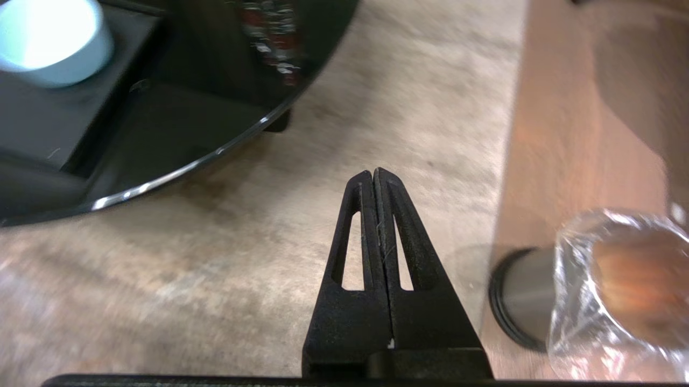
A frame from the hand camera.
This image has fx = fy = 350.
Input: Is it the dish @ [48, 41] or the metal trash bin @ [531, 295] that's closer to the camera?
Output: the dish
Input: Can you see whether pixel [638, 28] or pixel [146, 207] is farther from the camera?
Output: pixel [638, 28]
Input: Need the closer of pixel [20, 339] and pixel [179, 63] to the camera.
Output: pixel [179, 63]
